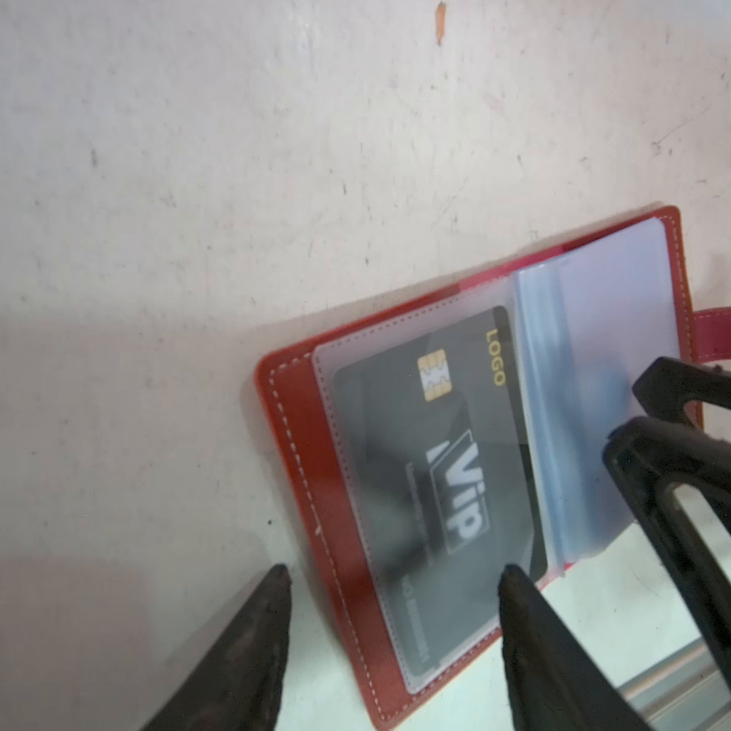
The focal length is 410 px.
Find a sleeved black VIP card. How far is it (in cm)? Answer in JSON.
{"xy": [426, 402], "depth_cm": 10.5}
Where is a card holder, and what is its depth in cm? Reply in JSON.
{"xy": [385, 397], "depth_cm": 9.9}
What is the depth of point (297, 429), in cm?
9.0
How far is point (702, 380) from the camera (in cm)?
12.5
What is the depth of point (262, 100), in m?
0.087
